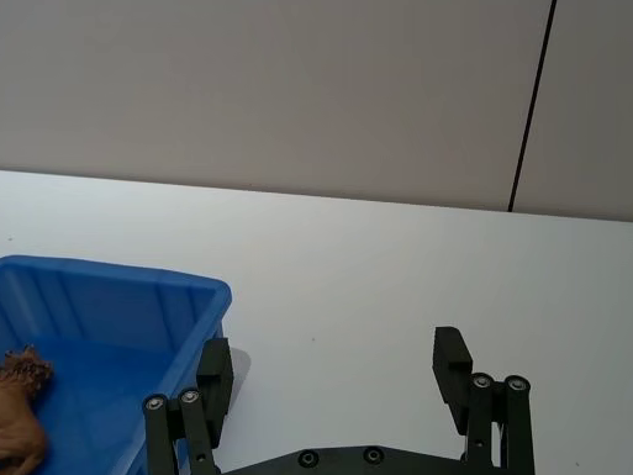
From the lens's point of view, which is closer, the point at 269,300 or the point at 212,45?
the point at 269,300

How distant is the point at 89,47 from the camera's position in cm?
52.4

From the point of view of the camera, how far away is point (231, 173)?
0.58 meters

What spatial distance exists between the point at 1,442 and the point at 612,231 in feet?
1.77

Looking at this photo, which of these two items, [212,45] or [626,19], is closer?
[626,19]

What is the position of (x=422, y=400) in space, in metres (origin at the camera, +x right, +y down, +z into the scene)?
(0.072, 0.110, 0.332)

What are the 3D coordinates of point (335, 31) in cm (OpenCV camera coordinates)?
(1.8, -20.0, 46.3)

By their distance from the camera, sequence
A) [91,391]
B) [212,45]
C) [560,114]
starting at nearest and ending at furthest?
[91,391]
[560,114]
[212,45]

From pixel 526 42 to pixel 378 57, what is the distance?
0.14 meters

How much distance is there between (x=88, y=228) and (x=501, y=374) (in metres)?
0.42

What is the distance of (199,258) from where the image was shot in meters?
0.47

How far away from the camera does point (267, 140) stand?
544 millimetres

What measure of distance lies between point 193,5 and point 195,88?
85 mm

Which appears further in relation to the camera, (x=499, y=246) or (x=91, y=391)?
(x=499, y=246)

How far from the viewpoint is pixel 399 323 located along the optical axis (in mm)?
392

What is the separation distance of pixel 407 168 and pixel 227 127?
206 millimetres

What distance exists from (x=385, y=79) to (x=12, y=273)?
0.36m

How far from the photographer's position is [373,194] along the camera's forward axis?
55.5 centimetres

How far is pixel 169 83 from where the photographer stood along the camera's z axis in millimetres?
529

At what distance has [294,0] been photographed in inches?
17.92

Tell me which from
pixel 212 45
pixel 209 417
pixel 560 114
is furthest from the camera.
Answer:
pixel 212 45

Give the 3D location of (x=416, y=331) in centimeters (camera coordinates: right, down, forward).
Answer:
(7.9, 7.4, 38.5)

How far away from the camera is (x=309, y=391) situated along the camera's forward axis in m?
0.34
